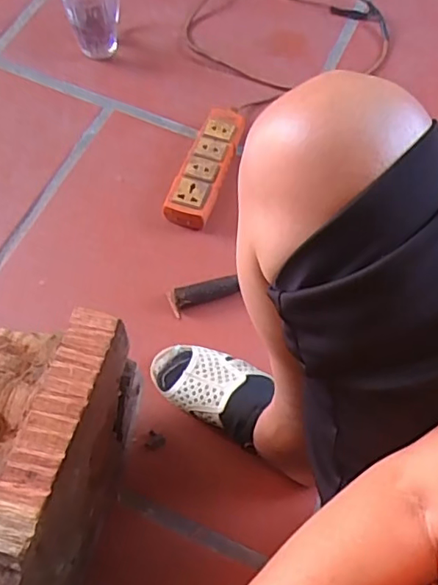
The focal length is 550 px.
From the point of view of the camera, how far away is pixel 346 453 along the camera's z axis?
0.365 m

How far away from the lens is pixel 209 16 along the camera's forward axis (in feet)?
3.428

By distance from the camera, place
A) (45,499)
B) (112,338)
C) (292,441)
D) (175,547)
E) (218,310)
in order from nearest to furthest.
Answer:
(45,499)
(112,338)
(292,441)
(175,547)
(218,310)

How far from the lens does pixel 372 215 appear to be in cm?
27.7

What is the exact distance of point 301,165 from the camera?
10.92 inches

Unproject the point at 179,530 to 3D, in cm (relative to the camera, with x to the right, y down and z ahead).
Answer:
(-4.4, 26.5, 60.3)

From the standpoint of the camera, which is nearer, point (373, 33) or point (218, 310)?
point (218, 310)

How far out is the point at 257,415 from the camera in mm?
591

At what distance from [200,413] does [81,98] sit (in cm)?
57.2

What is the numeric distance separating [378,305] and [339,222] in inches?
1.95

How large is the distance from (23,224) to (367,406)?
0.628 meters

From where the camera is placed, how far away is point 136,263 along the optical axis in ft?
2.525

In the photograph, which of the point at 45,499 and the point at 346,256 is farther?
the point at 45,499

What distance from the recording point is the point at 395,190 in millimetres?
274

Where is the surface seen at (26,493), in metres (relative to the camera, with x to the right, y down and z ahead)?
(-0.147, 0.153, 0.417)

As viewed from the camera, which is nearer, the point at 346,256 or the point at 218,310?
the point at 346,256

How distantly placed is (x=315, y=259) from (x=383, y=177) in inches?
2.08

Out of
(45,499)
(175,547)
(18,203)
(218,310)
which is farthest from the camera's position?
(18,203)

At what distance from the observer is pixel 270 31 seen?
39.11 inches

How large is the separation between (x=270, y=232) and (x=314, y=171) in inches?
1.93

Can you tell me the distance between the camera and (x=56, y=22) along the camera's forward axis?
0.967 m

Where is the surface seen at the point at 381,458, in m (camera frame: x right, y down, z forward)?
(0.106, 0.108, 0.354)

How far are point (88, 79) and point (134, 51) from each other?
93 millimetres
